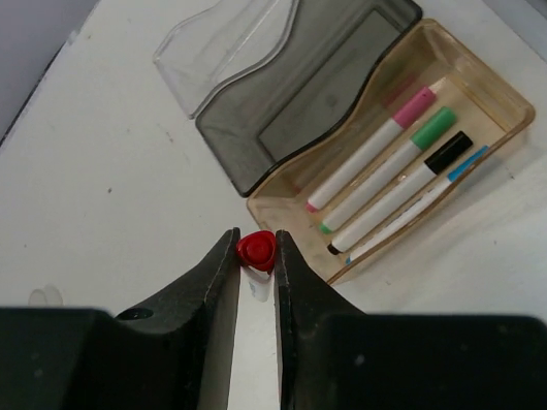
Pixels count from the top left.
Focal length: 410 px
Q1. Does the camera see the surface at (244, 103) from a shorter distance than the surface at (457, 305)?
A1. no

Q2. Which is farther from the spot the photo was taken from, the surface at (355, 181) or the surface at (215, 292)?
A2. the surface at (355, 181)

Q3. Which lies at a shorter distance from the camera: the surface at (456, 124) or the surface at (44, 157)?
A3. the surface at (456, 124)

Q4. Is it more than 30 centimeters from the camera to the surface at (109, 113)?
A4. yes

Q5. Determine the distance from the surface at (215, 292) to the surface at (355, 181).
A5. ~22.4 centimeters

